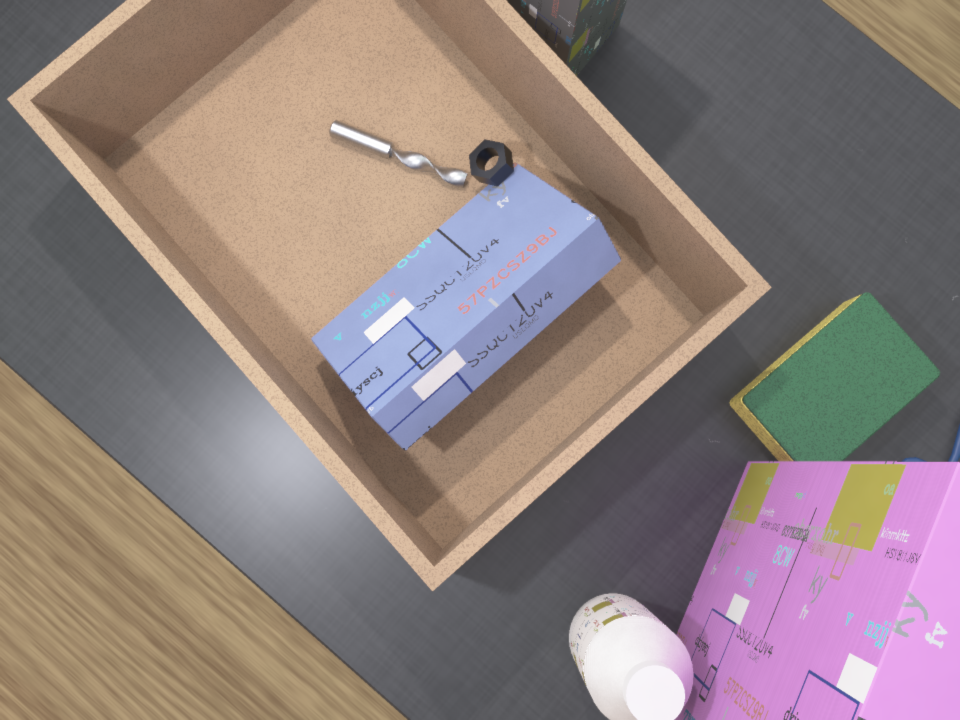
Query: In this picture, how far from the camera is the sponge at column 835, row 385 in cm?
Result: 65.4
Query: The spot at column 376, row 119 — depth in cm?
Result: 71.0
Query: What is the Euclidean distance between the sponge at column 835, row 385 and the bottle at column 630, row 660 in cm?
Result: 23.9
Query: In three-dimensional space, how far apart are the nut at column 484, row 157 and the spot at column 590, row 446 in cm?
Result: 21.9
Query: Could you estimate how far the box at column 465, row 302 is from the camera in cm?
Result: 61.6
